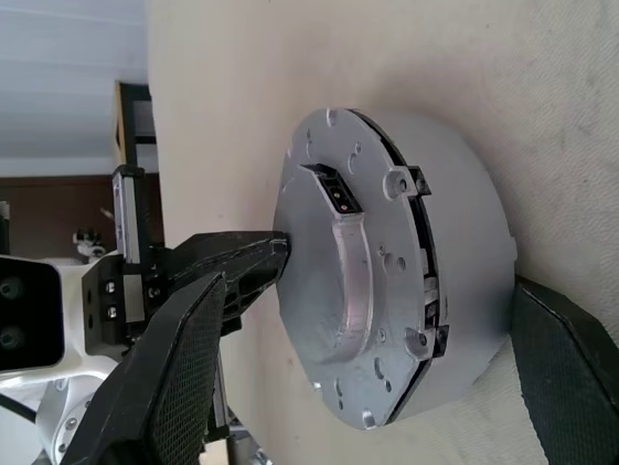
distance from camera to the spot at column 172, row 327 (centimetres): 7.8
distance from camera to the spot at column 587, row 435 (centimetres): 6.8
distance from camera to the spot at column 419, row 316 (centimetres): 8.5
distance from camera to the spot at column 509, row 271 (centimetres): 9.0
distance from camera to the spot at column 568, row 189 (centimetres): 9.0
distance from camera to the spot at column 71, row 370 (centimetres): 17.6
